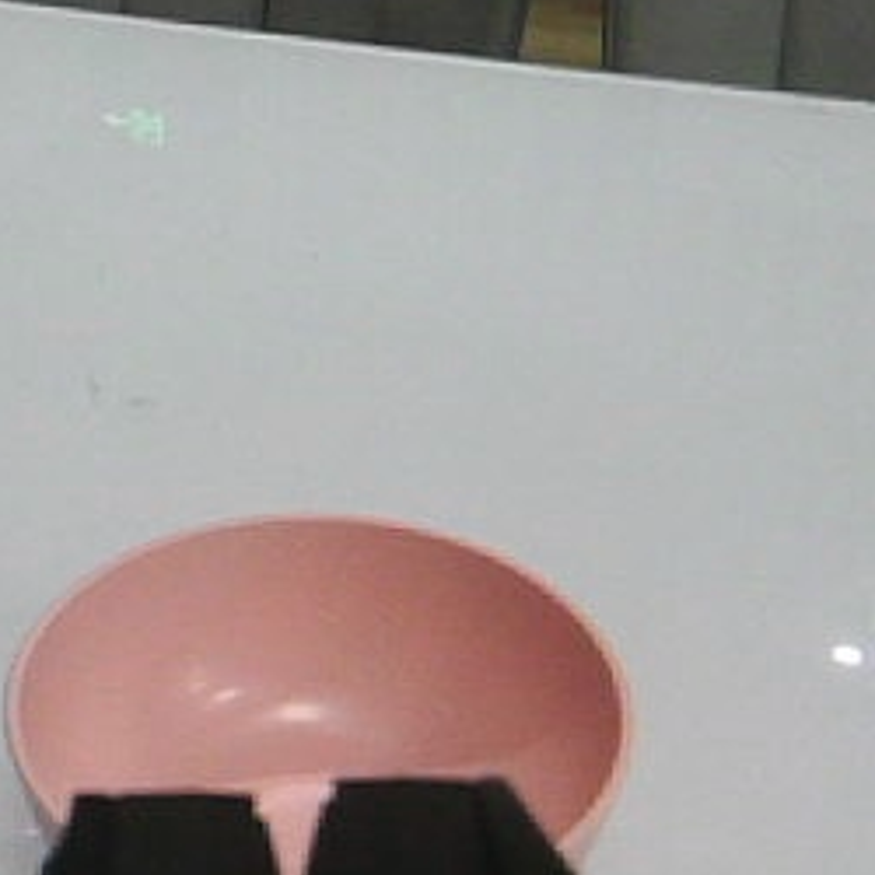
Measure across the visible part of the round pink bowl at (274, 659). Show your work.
Real size ≈ 13.6 cm
Edges: (11, 747), (613, 658)
Size in the image = √((613 - 11)² + (747 - 658)²) = 609 px
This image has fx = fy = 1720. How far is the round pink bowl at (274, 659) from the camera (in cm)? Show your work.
Distance = focal length · real size / size in the image = 1720 · 13.6 / 609 = 38.4 cm
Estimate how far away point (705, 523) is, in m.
0.529
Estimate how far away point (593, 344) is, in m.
0.630
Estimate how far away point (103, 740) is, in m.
0.383
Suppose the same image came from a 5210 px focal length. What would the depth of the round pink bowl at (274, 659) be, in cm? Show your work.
Distance = focal length · real size / size in the image = 5210 · 13.6 / 609 = 116.3 cm
